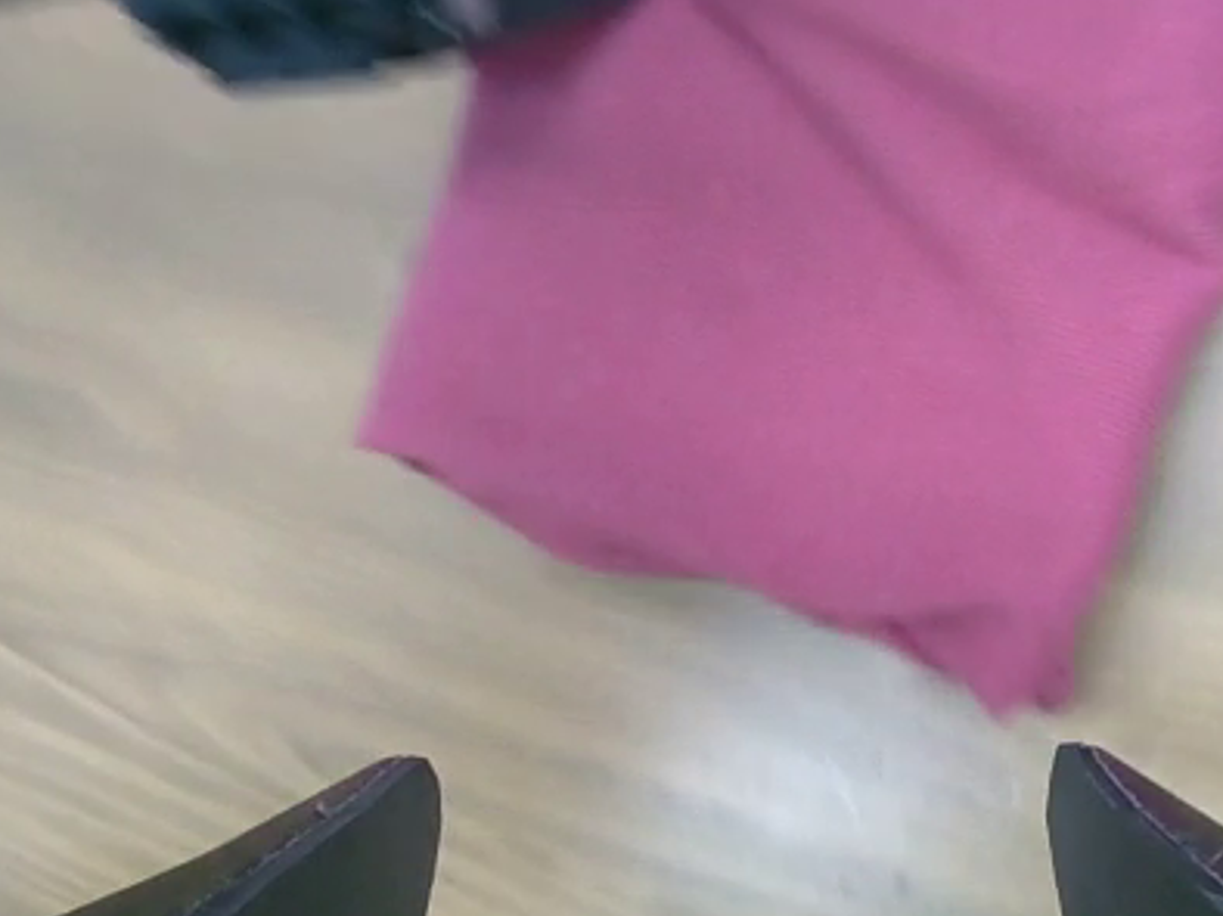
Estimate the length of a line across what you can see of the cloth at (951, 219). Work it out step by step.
Actual span ~ 17.5 cm
Endpoints: (484, 66), (1215, 307)
Apparent span = sqrt((1215 - 484)**2 + (307 - 66)**2) = 770 px
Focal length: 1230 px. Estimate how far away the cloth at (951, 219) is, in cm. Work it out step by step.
Depth = focal length * actual span / apparent span = 1230 * 17.5 / 770 = 28.0 cm
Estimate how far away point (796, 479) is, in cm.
27.6
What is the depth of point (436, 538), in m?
0.316
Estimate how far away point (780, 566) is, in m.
0.279
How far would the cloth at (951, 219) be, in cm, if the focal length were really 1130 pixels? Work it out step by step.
Depth = focal length * actual span / apparent span = 1130 * 17.5 / 770 = 25.7 cm
